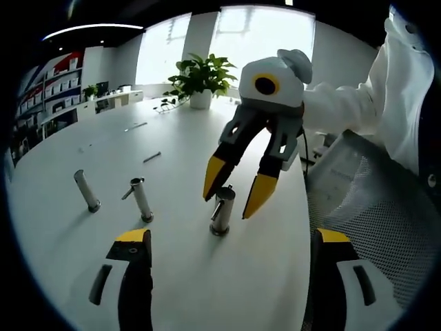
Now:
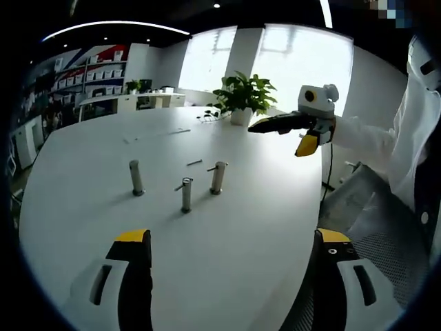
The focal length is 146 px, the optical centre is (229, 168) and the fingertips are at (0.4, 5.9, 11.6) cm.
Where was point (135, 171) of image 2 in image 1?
[82, 183]
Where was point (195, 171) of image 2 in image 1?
[153, 167]
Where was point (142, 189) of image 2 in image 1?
[97, 203]
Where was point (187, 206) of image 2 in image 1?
[147, 213]
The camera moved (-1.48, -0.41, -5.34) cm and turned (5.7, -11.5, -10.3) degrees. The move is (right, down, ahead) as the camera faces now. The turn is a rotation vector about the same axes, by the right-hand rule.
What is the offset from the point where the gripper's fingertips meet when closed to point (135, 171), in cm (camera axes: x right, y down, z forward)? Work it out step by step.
Match in image 1: (82, 183)
Lens distortion: too large to triangulate
Depth ≈ 21.1 cm
Right of the camera ≈ -15.9 cm
Down from the camera ≈ 0.5 cm
Offset = (right, down, depth) − fingertips = (-15.9, 0.5, 21.1) − (0.4, 5.9, 11.6) = (-16.3, -5.4, 9.5) cm
Would the fingertips close on that exact spot? no
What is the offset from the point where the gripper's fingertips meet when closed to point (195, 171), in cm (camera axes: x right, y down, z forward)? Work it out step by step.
Match in image 1: (153, 167)
Lens distortion: small
Corrected for the turn = (153, 167) rotated by (-5.7, 11.5, 10.3) degrees = (187, 171)
Shift in x = 187 − 195 = -8 px, too small to triangulate
Depth ≈ 34.7 cm
Right of the camera ≈ -8.3 cm
Down from the camera ≈ 0.8 cm
Offset = (right, down, depth) − fingertips = (-8.3, 0.8, 34.7) − (0.4, 5.9, 11.6) = (-8.7, -5.1, 23.1) cm
Would the fingertips close on that exact spot? no
